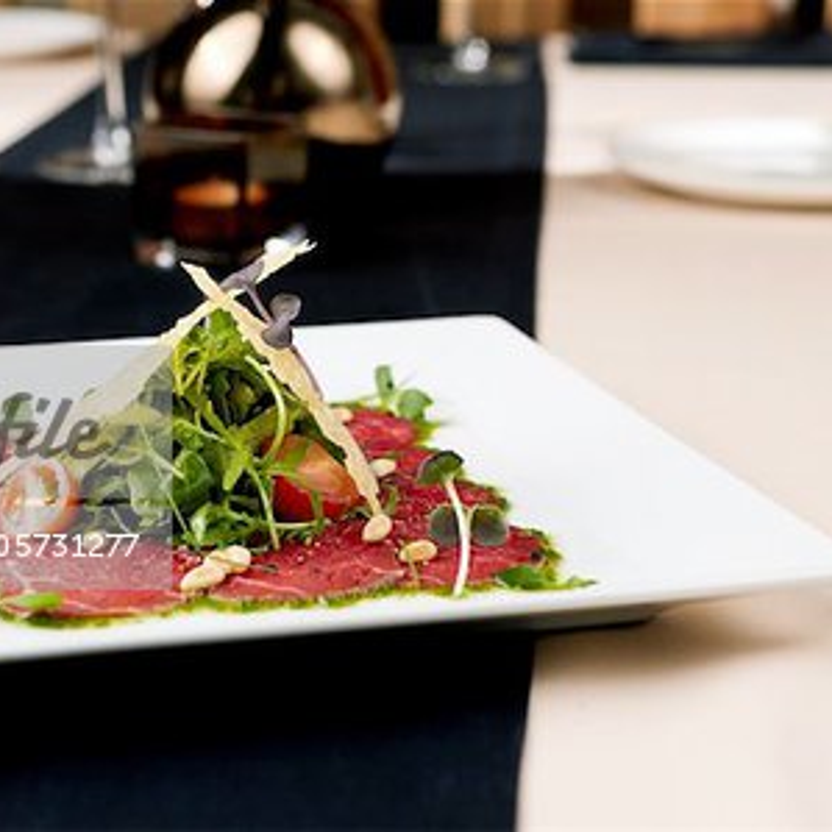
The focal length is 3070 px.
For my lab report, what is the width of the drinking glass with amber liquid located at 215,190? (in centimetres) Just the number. 7.1
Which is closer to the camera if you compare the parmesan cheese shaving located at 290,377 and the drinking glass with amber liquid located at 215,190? parmesan cheese shaving
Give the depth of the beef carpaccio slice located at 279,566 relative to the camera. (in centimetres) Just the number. 80.8
